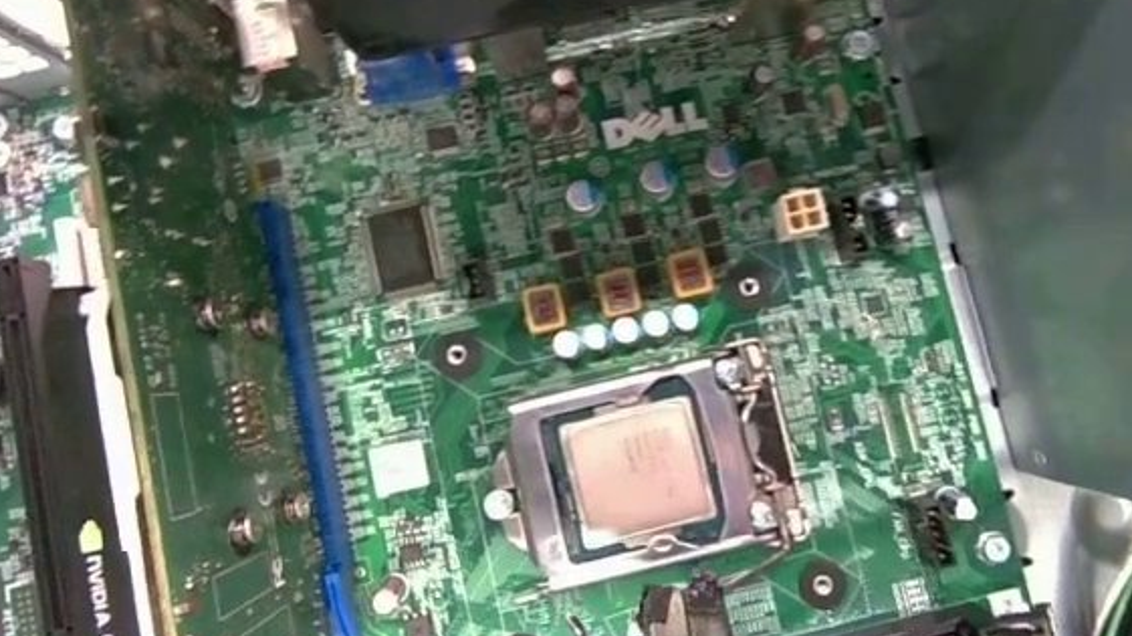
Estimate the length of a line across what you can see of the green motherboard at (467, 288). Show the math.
True size ≈ 17.9 cm
Edges: (121, 344), (925, 215)
Size in pixels = √((925 − 121)² + (344 − 215)²) = 814 px
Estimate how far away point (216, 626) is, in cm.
13.3
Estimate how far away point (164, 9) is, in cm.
16.5
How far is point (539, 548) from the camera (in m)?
0.193
